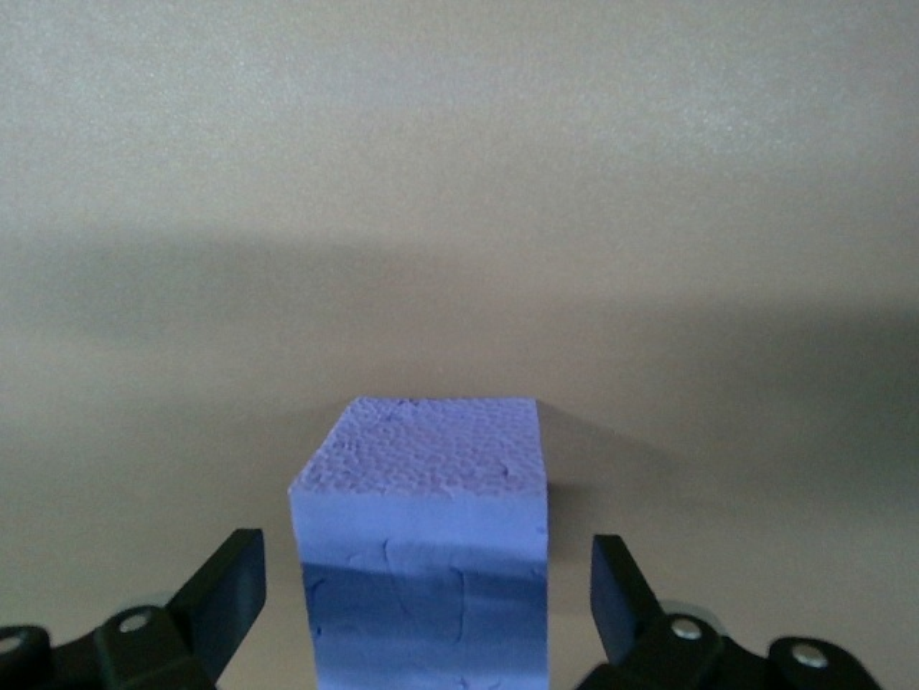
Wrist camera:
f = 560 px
Query: Up or down in my own frame, to aim at the purple block near 422,555?
Result: up
Query: What distance is the purple block near 422,555 from the camera at? Use mm.
Result: roughly 123 mm
